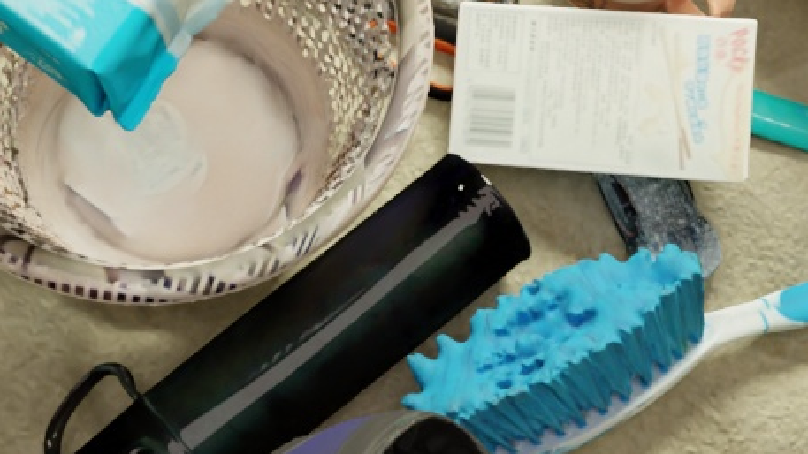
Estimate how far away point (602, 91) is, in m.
0.831
